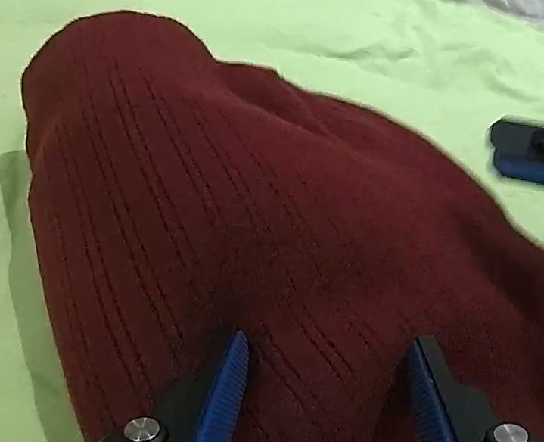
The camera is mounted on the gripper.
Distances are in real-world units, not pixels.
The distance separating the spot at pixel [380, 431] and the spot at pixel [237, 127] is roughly 4 inches.
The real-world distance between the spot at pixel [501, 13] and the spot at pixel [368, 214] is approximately 26 inches.
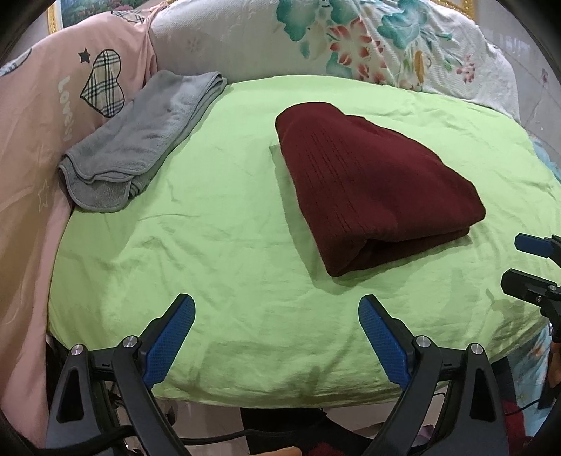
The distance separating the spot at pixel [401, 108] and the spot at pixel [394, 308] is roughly 20 inches.
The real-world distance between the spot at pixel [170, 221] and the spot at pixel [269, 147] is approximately 8 inches.
